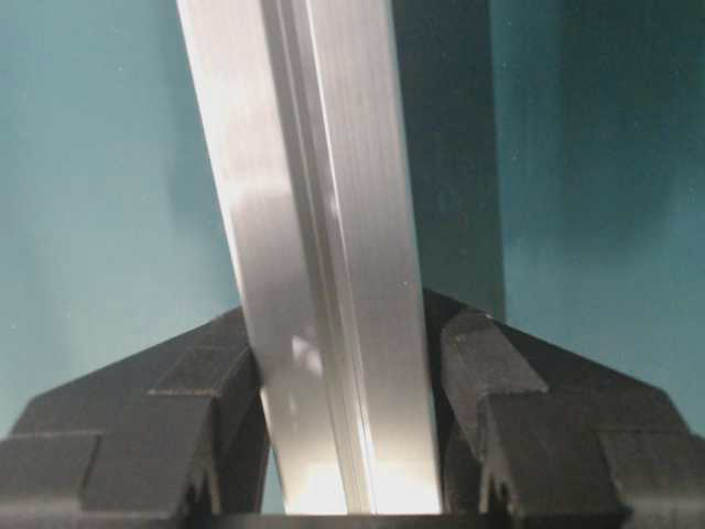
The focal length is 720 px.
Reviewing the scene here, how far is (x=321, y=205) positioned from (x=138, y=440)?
0.049 m

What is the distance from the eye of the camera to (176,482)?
0.083 metres

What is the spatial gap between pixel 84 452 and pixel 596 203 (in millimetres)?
128

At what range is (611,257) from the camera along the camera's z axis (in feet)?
0.562

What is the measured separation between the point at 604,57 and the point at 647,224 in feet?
0.134

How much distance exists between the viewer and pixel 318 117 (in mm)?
108

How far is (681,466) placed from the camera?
0.077 m

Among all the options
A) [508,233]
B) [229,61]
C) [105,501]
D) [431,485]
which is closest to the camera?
[105,501]

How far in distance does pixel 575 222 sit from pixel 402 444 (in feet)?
0.243

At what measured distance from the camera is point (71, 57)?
0.153 metres

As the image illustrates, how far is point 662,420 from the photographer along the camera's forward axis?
82 mm

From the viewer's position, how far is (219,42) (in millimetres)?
102

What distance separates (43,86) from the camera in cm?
15.5

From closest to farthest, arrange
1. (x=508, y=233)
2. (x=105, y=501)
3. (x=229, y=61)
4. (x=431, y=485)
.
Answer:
(x=105, y=501) < (x=229, y=61) < (x=431, y=485) < (x=508, y=233)

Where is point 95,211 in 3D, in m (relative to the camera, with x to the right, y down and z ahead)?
(-0.059, -0.015, 0.168)

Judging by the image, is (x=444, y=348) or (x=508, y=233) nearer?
(x=444, y=348)

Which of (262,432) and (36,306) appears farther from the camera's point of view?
(36,306)

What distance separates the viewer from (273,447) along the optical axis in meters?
0.127

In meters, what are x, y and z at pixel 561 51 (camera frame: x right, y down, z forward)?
(0.045, -0.047, 0.151)

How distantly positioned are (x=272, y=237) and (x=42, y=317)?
95 mm

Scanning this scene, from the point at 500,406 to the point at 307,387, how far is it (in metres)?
0.041

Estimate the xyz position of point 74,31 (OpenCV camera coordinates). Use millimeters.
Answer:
(-58, -51, 150)
